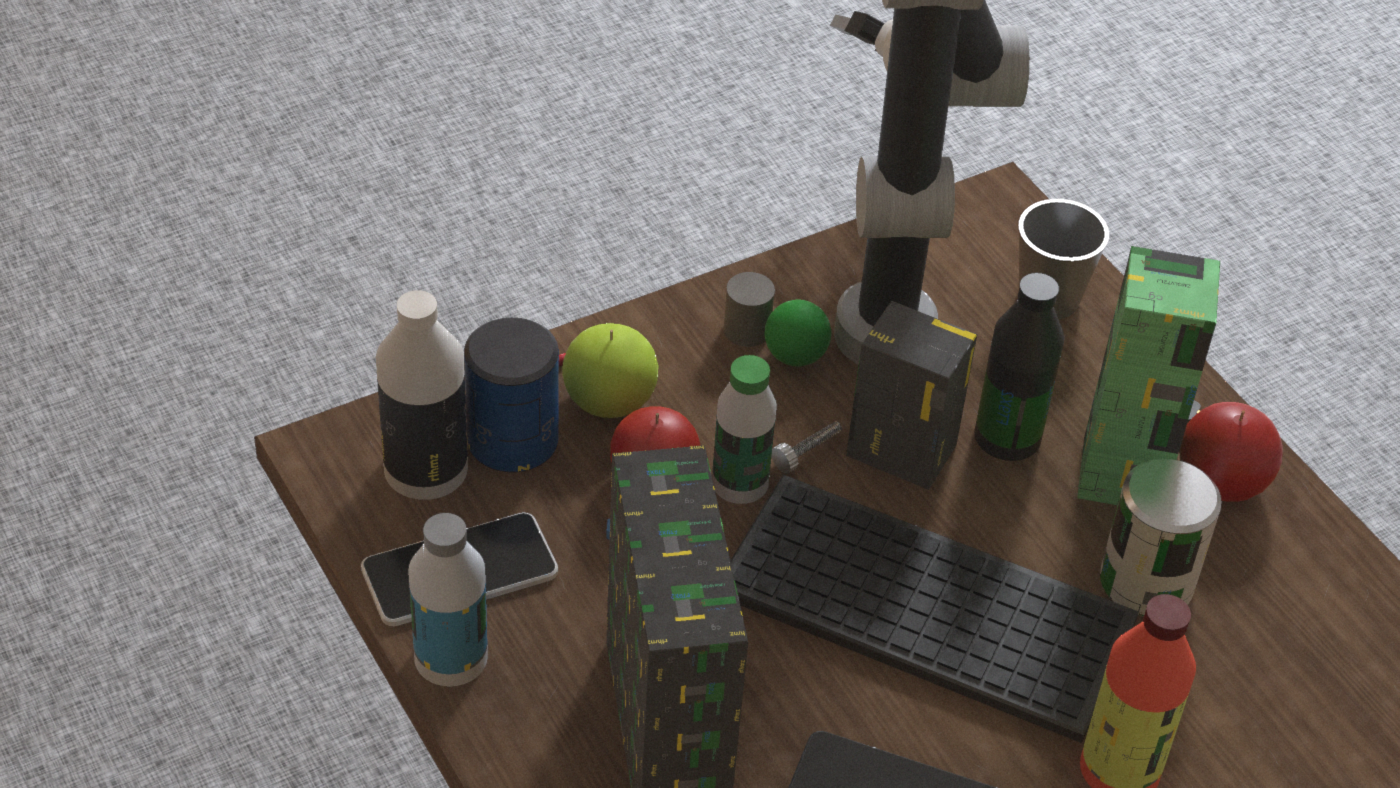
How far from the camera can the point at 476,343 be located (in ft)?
6.057

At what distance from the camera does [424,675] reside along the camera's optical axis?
5.762ft

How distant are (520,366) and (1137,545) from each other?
19.31 inches

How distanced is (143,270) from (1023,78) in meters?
1.375

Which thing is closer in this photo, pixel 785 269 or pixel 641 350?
pixel 641 350

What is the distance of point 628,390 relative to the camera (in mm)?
1904

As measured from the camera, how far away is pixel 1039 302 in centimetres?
182.2

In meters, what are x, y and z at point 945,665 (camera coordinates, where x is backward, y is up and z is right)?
(-1.770, -0.203, 0.184)

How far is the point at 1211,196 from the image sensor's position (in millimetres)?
3085

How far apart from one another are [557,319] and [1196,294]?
1232 millimetres

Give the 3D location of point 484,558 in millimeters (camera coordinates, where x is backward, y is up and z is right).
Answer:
(-1829, -127, -167)

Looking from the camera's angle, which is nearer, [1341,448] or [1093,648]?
[1093,648]

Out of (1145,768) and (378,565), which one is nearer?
(1145,768)

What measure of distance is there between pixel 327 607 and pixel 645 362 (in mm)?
780

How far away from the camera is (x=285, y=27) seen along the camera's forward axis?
3234 mm

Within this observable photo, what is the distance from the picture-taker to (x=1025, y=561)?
186.4cm

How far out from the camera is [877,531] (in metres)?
1.856

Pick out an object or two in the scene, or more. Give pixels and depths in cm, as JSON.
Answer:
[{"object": "bottle", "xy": [448, 604], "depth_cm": 168.4}, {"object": "can", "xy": [1159, 533], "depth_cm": 175.6}]
